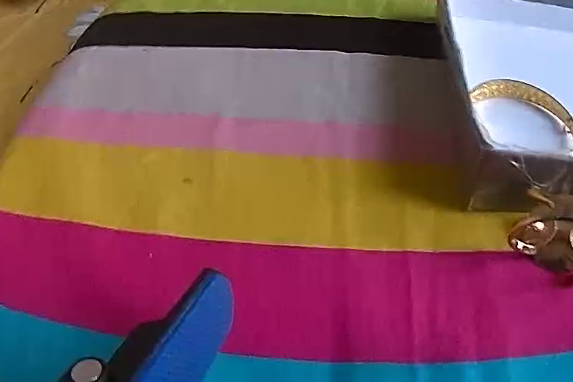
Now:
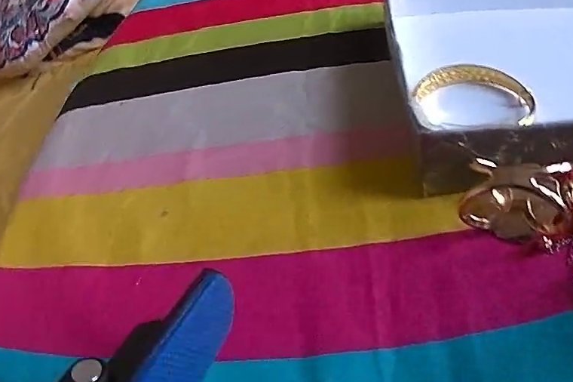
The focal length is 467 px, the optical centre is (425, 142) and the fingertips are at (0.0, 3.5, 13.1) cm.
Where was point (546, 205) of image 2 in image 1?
out of view
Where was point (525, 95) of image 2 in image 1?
[570, 123]
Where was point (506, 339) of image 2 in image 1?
[538, 367]
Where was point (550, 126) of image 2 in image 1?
out of view
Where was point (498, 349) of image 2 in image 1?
[531, 377]
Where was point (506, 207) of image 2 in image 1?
[550, 236]
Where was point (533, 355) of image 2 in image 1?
out of view
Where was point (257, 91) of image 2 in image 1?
[296, 65]
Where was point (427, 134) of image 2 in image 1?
[491, 151]
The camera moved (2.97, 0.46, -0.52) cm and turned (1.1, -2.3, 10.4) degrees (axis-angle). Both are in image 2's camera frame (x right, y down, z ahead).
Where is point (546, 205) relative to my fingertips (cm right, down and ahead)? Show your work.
Same point in image 1: out of view, so can't triangulate
Depth: about 17.0 cm
Right of the camera: about 4.6 cm
Down from the camera: about 2.4 cm
From the fingertips = (right, down, depth) - fingertips = (4.6, 2.4, 17.0) - (0.0, 3.5, 13.1) = (4.6, -1.1, 3.9) cm
Would the fingertips close on that exact spot? no
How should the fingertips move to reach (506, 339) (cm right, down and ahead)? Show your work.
Same point in image 1: (538, 367)
Lens distortion: too large to triangulate
Depth: about 14.0 cm
Right of the camera: about 2.6 cm
Down from the camera: about 6.4 cm
From the fingertips = (right, down, depth) - fingertips = (2.6, 6.4, 14.0) - (0.0, 3.5, 13.1) = (2.6, 2.9, 0.9) cm
Would the fingertips close on that exact spot? no
